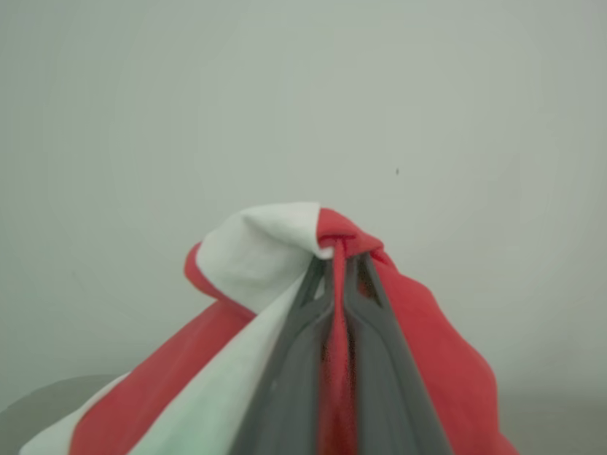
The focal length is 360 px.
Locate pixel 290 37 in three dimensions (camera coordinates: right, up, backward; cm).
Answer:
(-1.6, 21.4, -39.3)

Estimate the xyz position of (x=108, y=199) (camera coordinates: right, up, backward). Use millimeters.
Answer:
(-237, 35, -447)

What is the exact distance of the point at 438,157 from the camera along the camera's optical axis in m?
0.443

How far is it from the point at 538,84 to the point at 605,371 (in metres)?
0.513

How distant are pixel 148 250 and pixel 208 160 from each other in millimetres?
143

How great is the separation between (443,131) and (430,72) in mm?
73

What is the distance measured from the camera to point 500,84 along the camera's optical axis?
0.414 m

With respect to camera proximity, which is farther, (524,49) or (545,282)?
(545,282)

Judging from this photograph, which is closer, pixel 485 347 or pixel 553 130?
pixel 553 130

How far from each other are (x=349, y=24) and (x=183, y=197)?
284 mm

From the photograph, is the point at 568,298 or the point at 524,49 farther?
the point at 568,298

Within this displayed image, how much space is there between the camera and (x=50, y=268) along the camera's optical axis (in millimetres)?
474

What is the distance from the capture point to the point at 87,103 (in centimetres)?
41.0

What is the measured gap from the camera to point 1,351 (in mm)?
514

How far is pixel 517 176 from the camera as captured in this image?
0.453 m

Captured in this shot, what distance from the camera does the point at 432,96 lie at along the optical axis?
418 mm

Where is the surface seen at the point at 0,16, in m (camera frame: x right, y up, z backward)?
(-0.323, 0.224, -0.375)

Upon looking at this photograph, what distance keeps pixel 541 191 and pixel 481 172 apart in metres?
0.097

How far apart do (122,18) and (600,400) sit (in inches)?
36.43

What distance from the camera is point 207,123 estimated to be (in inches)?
16.58

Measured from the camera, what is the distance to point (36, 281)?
18.89 inches
